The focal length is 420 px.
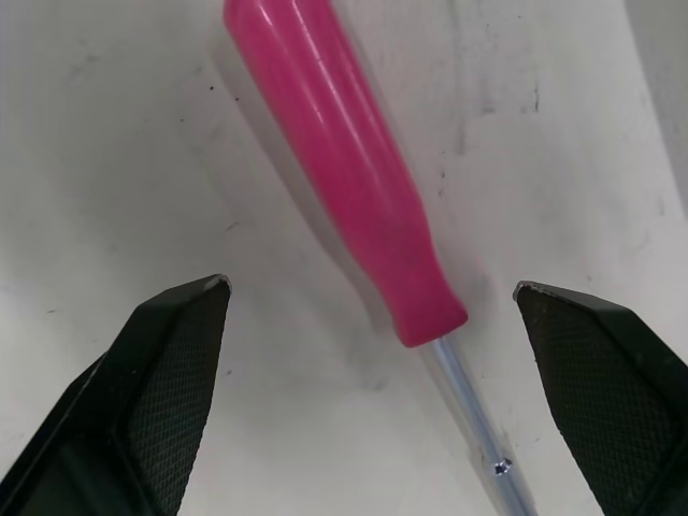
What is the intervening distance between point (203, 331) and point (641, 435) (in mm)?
76

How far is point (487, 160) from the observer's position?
0.105 metres

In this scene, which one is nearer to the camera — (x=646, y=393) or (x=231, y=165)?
(x=646, y=393)

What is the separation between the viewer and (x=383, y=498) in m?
0.139

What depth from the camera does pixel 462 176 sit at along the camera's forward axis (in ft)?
0.347

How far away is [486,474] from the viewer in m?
0.136

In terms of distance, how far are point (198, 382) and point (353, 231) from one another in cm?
4.3

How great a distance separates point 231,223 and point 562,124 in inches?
3.40

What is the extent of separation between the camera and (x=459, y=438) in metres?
0.131

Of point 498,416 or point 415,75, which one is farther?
point 498,416

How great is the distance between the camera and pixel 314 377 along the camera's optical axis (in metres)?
0.121

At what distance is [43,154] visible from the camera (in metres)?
0.096

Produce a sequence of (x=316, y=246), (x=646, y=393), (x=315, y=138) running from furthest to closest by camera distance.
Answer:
(x=316, y=246), (x=315, y=138), (x=646, y=393)

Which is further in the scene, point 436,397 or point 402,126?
point 436,397

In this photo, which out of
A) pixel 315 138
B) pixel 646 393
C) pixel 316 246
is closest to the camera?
pixel 646 393

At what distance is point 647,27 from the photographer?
0.096 m

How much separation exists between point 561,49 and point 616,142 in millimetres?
28

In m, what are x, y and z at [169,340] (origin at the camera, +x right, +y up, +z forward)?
(-0.028, -0.012, 0.067)

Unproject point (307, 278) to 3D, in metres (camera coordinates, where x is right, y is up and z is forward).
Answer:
(-0.010, -0.004, 0.111)

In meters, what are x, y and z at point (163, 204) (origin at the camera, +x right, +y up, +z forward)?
(-0.044, 0.015, 0.102)

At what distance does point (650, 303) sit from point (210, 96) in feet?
0.437

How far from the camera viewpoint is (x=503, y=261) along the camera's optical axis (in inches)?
4.46

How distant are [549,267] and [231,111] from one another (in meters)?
0.092
